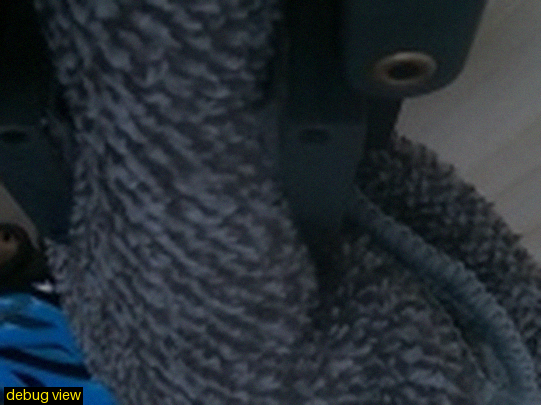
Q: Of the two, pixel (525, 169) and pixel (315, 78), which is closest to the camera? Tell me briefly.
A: Out of pixel (525, 169) and pixel (315, 78), closest to the camera is pixel (315, 78).
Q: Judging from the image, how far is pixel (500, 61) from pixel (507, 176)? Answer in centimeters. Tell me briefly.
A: The vector from pixel (500, 61) to pixel (507, 176) has a length of 3.2 cm.
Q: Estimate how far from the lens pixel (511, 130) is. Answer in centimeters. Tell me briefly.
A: The distance from the camera to pixel (511, 130) is 18.8 cm.
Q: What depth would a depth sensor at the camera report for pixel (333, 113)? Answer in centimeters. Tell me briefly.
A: From the lens, pixel (333, 113) is about 7.3 cm away.
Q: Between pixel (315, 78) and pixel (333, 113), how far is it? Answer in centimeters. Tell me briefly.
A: Measured point to point, pixel (333, 113) and pixel (315, 78) are 0.4 cm apart.
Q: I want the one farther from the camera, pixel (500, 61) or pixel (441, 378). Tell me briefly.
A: Seen from the camera, of pixel (500, 61) and pixel (441, 378) the further one is pixel (500, 61).
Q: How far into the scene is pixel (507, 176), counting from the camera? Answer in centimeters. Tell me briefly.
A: Relative to the camera, pixel (507, 176) sits at a depth of 19.5 cm.
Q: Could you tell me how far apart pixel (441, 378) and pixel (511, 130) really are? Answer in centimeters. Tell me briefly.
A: The direct distance between pixel (441, 378) and pixel (511, 130) works out to 10.9 cm.
